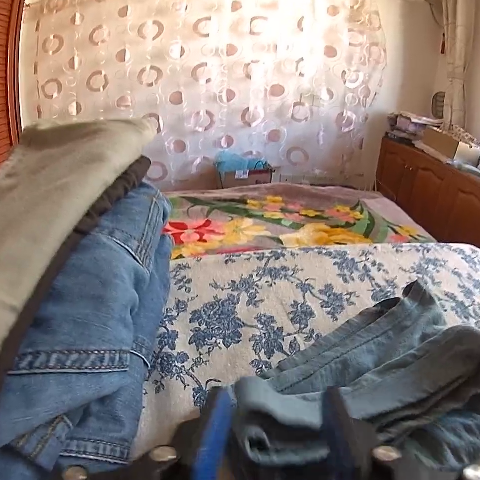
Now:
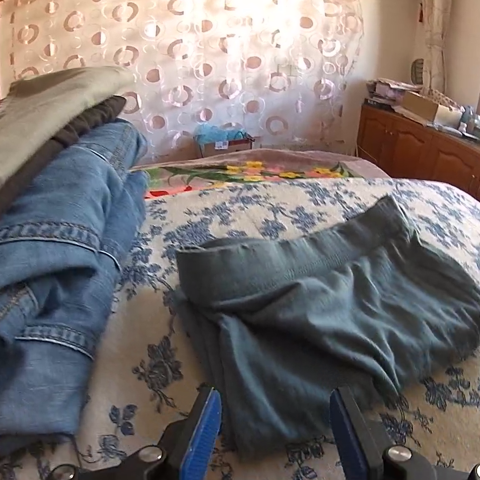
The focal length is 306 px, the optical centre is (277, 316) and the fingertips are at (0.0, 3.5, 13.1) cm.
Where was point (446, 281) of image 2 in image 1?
[470, 389]
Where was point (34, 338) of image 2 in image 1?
[70, 454]
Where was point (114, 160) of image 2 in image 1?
[140, 250]
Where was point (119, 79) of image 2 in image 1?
[141, 140]
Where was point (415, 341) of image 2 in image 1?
[436, 463]
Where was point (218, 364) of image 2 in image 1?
out of view
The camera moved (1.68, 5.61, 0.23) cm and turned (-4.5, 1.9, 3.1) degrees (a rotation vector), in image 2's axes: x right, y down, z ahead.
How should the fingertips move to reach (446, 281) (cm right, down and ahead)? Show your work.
In image 1: (470, 389)
Lens distortion: too large to triangulate
Estimated depth ≈ 19.4 cm
Right of the camera ≈ 12.1 cm
Down from the camera ≈ -2.5 cm
From the fingertips = (right, down, depth) − fingertips = (12.1, -2.5, 19.4) − (0.0, 3.5, 13.1) = (12.1, -6.0, 6.3) cm
Is that point where the fingertips would close? no
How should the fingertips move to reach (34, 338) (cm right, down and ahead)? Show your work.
In image 1: (70, 454)
Lens distortion: too large to triangulate
Estimated depth ≈ 11.7 cm
Right of the camera ≈ -12.2 cm
Down from the camera ≈ 1.1 cm
From the fingertips = (right, down, depth) − fingertips = (-12.2, 1.1, 11.7) − (0.0, 3.5, 13.1) = (-12.2, -2.4, -1.4) cm
Is that point where the fingertips would close? no
